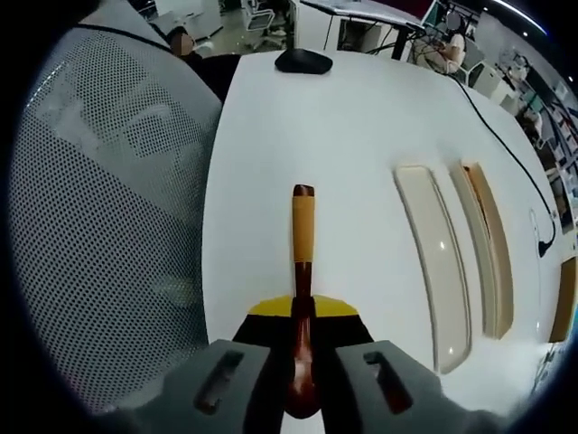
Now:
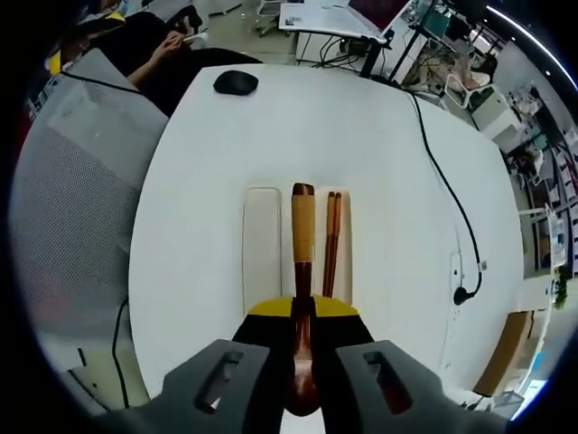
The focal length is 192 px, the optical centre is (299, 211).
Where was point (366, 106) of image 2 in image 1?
[430, 87]
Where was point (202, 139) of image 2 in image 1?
[296, 116]
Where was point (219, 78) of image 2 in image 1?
[279, 59]
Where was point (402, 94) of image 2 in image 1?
[443, 76]
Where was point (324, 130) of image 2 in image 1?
[420, 107]
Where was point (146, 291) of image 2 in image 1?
hidden
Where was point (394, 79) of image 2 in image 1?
hidden
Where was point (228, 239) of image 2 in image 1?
[399, 236]
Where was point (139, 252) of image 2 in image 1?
[230, 303]
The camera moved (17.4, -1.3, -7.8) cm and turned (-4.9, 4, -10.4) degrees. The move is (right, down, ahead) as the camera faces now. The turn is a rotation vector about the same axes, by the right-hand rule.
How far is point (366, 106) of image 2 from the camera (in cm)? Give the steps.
Match in image 1: (430, 87)
Lens distortion: too large to triangulate
Depth ≈ 35.9 cm
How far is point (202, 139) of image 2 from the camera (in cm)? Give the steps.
Match in image 1: (296, 116)
Lens distortion: too large to triangulate
Depth ≈ 28.7 cm
